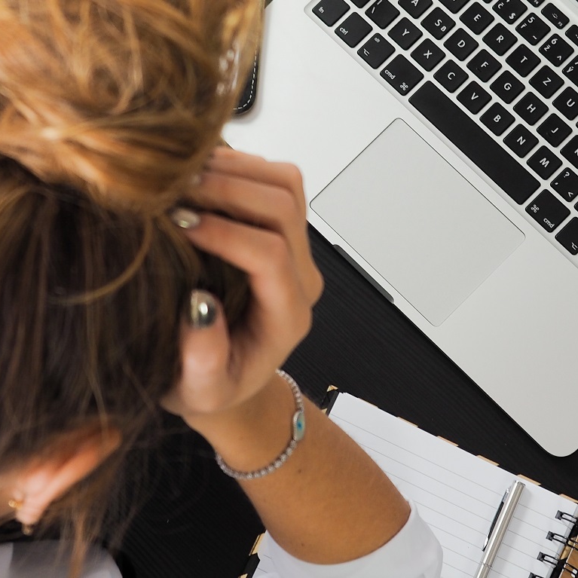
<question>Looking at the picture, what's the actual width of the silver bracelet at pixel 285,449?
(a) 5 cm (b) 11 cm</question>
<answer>(a)</answer>
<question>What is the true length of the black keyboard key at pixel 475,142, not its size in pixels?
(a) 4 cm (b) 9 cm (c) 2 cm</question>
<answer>(b)</answer>
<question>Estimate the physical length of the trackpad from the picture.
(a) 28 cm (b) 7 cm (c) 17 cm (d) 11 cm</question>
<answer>(d)</answer>
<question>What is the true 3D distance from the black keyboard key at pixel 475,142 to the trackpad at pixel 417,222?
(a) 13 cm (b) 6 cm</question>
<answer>(b)</answer>
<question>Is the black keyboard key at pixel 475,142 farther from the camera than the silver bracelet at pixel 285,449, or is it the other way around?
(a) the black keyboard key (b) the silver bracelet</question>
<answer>(a)</answer>
